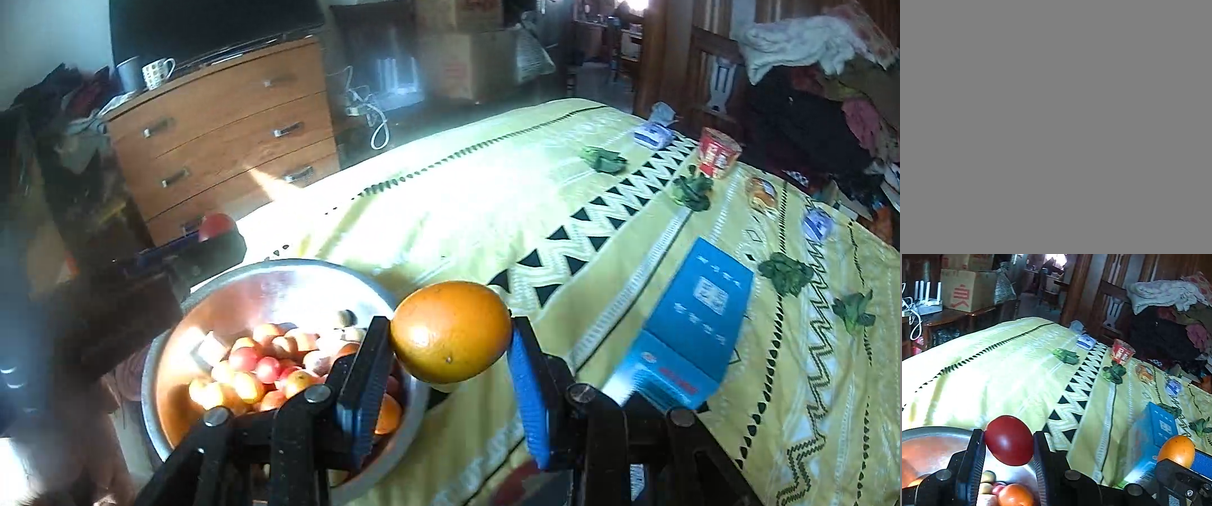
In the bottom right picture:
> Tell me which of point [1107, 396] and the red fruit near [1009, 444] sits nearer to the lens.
the red fruit near [1009, 444]
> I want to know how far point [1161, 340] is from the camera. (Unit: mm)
roughly 1475 mm
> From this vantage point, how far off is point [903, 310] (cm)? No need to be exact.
roughly 91 cm
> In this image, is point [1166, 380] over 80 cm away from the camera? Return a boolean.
true
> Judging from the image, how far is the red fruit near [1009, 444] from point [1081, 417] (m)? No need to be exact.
roughly 0.46 m
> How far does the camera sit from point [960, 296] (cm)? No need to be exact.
roughly 133 cm
